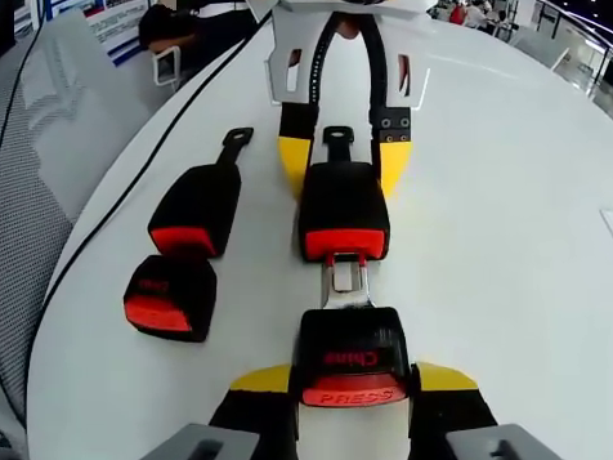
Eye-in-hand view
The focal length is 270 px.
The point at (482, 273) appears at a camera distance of 6 inches.
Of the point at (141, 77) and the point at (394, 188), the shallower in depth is the point at (394, 188).
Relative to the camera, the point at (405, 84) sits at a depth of 6 inches.
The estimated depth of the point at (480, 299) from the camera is 6 inches.
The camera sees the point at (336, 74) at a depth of 15 inches.
